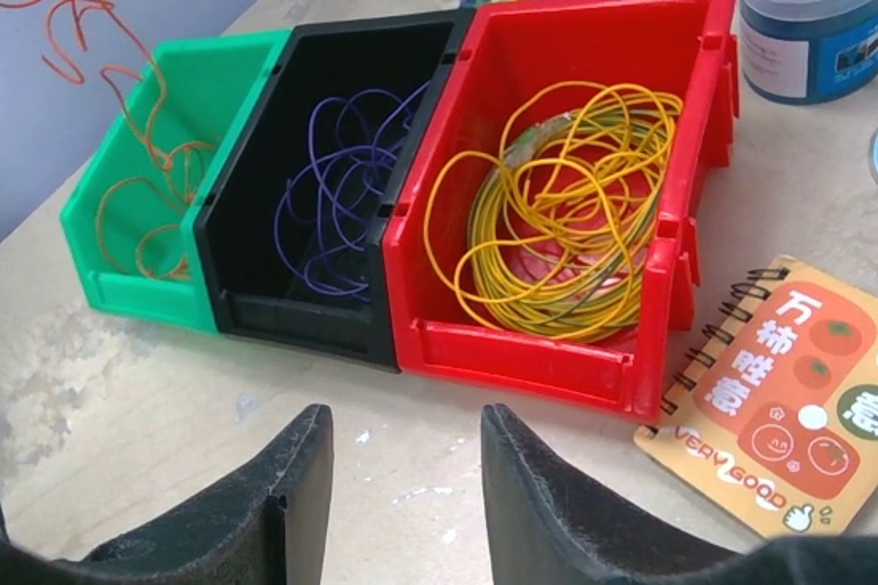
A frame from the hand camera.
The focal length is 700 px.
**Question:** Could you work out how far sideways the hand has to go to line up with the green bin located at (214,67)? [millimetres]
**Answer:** left by 129 millimetres

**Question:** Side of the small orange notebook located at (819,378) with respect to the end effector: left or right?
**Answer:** right

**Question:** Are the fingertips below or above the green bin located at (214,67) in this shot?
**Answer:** below

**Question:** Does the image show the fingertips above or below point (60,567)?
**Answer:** above

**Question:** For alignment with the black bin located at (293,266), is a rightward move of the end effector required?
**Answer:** nope

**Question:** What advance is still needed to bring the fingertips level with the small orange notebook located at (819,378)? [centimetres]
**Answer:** 7.6 centimetres

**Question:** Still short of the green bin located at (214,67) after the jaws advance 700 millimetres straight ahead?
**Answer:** nope

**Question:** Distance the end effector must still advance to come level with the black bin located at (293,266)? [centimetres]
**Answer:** 20.7 centimetres

